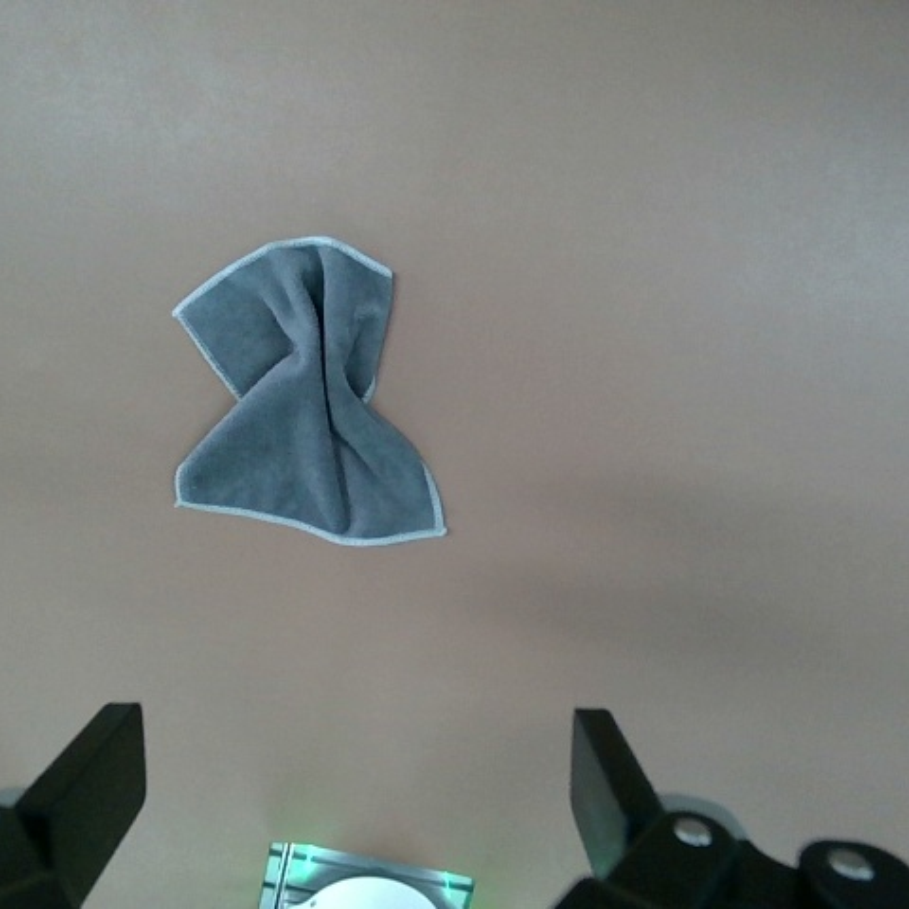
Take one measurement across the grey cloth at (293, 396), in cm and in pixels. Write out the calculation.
True span ~ 22.8 cm
Opposite edges: (272, 244), (313, 533)
Span in pixels = sqrt((313 - 272)**2 + (533 - 244)**2) = 292 px
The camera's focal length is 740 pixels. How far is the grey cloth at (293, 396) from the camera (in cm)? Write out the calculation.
Distance from the camera = focal length * true span / span in pixels = 740 * 22.8 / 292 = 57.8 cm
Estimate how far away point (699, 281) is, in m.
0.545
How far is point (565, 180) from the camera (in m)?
0.529
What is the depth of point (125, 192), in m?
0.537
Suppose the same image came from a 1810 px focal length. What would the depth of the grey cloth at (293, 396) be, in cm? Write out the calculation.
Distance from the camera = focal length * true span / span in pixels = 1810 * 22.8 / 292 = 141.3 cm
